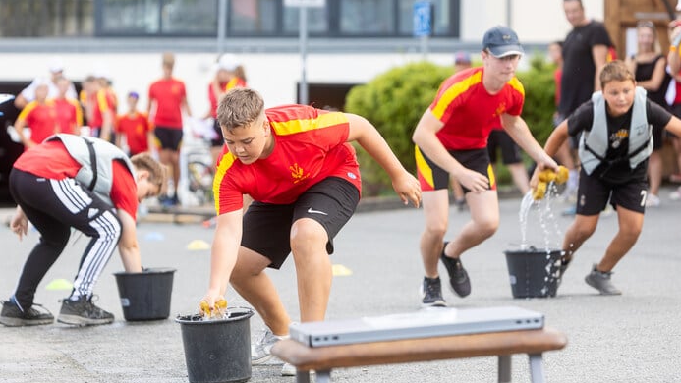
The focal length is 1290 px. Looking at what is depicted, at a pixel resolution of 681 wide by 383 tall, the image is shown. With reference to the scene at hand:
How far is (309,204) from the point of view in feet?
20.6

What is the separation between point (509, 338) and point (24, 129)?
1357cm

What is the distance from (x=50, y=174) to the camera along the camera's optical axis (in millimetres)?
8198

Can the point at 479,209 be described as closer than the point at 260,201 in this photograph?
No

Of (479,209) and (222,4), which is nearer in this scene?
(479,209)

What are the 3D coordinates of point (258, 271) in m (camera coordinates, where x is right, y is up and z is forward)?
(-0.41, -0.41, 6.57)

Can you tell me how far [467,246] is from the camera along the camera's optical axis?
9060 millimetres

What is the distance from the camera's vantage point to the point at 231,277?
6.53 metres

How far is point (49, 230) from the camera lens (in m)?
8.54

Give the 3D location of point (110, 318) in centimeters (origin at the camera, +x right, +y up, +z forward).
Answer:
(-151, -83, 846)

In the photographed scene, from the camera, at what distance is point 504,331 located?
4.41 m

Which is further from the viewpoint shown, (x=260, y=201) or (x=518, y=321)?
(x=260, y=201)

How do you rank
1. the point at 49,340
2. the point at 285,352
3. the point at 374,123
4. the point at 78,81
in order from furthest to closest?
the point at 78,81 > the point at 374,123 > the point at 49,340 > the point at 285,352

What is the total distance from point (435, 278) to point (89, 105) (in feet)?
38.7

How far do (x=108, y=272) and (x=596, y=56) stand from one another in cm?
609

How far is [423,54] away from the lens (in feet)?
64.7

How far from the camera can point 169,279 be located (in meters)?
8.44

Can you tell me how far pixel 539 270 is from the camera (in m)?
9.02

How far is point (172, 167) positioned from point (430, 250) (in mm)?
9885

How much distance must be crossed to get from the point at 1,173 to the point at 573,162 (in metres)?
14.8

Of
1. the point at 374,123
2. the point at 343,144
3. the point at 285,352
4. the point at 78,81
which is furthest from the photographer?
the point at 78,81

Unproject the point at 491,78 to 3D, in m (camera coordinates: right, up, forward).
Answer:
(0.98, 0.73, 8.35)

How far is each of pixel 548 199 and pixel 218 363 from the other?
4.60 metres
